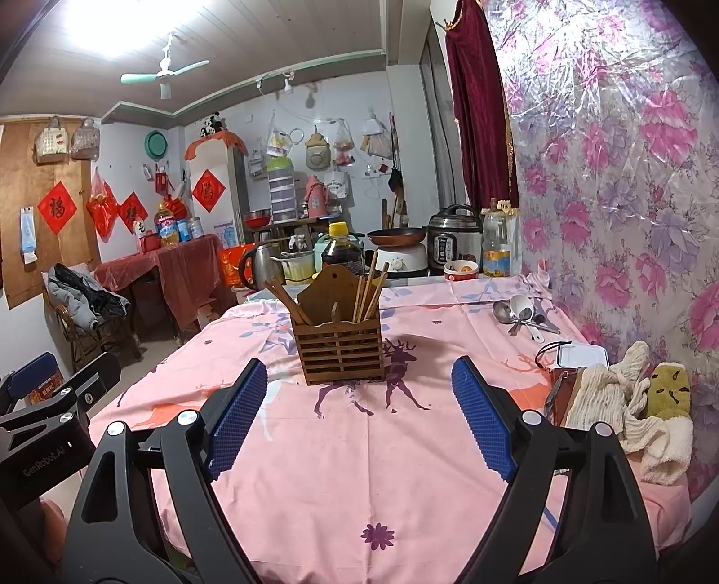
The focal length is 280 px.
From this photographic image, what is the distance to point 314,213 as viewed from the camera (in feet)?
7.616

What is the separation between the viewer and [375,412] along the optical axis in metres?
0.382

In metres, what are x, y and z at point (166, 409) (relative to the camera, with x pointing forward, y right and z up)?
(0.385, -0.361, -0.229)

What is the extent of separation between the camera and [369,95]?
224.6 cm

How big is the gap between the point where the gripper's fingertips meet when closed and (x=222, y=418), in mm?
73

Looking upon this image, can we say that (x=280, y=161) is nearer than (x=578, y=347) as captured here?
No

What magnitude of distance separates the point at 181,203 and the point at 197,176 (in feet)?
1.604

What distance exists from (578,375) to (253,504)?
46.7 centimetres

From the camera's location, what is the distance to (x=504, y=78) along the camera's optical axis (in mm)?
576

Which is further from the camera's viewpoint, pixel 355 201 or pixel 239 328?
pixel 355 201

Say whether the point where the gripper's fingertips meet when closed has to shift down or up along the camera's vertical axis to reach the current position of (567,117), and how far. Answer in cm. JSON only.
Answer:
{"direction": "up", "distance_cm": 41.1}

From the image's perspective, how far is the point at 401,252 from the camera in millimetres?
1081

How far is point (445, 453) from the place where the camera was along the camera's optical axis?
11.25 inches

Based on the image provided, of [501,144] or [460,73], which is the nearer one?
[501,144]

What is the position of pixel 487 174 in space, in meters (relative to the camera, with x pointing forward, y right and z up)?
(1.016, 0.545, 0.481)

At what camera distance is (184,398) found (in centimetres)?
41.6

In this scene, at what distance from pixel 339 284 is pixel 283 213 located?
6.796 feet

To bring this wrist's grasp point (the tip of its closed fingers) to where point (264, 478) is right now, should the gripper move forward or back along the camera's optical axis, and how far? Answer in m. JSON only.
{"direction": "forward", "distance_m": 0.141}

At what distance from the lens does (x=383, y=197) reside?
2.578 m

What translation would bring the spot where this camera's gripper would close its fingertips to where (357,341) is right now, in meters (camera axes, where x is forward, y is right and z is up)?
(0.323, -0.005, -0.053)

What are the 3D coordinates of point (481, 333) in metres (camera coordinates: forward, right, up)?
(0.550, 0.264, -0.099)

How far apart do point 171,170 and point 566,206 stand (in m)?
3.605

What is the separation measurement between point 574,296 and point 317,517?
2.279 ft

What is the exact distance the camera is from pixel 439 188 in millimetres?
2311

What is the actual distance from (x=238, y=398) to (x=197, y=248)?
2247mm

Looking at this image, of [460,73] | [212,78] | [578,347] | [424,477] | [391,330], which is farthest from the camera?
[212,78]

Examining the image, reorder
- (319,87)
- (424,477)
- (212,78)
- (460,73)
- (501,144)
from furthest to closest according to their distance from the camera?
1. (319,87)
2. (212,78)
3. (460,73)
4. (501,144)
5. (424,477)
